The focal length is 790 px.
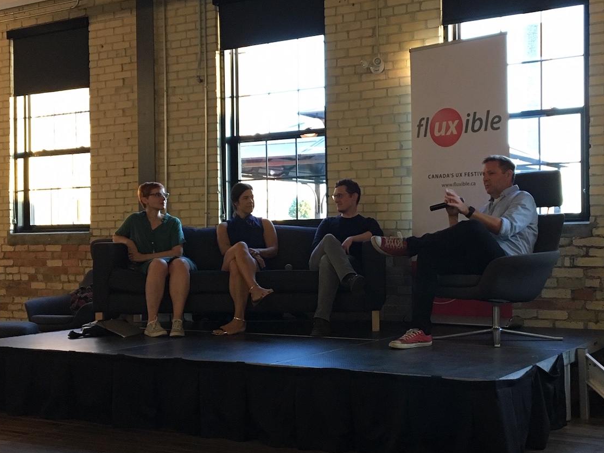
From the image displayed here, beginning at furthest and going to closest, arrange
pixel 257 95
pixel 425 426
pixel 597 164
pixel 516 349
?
pixel 257 95
pixel 597 164
pixel 516 349
pixel 425 426

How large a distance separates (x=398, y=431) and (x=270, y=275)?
7.18 feet

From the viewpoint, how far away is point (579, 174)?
18.3ft

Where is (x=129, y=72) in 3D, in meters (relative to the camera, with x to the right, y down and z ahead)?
(-1.62, -1.45, 7.62)

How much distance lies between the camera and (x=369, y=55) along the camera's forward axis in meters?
6.34

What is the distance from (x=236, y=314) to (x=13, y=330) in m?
2.53

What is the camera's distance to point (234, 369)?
408cm

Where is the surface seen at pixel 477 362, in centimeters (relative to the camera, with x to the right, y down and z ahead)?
(87, 68, 387)

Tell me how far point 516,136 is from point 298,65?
81.4 inches

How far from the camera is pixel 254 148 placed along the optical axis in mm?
7118

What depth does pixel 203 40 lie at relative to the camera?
7.20 m

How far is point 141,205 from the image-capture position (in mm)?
6827

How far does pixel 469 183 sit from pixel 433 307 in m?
0.93

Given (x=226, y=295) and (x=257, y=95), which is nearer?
(x=226, y=295)

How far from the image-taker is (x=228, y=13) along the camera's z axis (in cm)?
711

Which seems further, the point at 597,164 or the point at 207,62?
the point at 207,62

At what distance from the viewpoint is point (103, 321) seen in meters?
5.44

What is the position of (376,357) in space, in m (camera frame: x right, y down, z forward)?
(0.39, 0.69, 4.10)

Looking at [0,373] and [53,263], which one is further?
[53,263]

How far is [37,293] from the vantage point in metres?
8.20

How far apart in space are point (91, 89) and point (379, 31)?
311 cm

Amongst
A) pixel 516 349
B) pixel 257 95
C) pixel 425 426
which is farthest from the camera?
pixel 257 95

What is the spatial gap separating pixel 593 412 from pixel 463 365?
3.84 ft
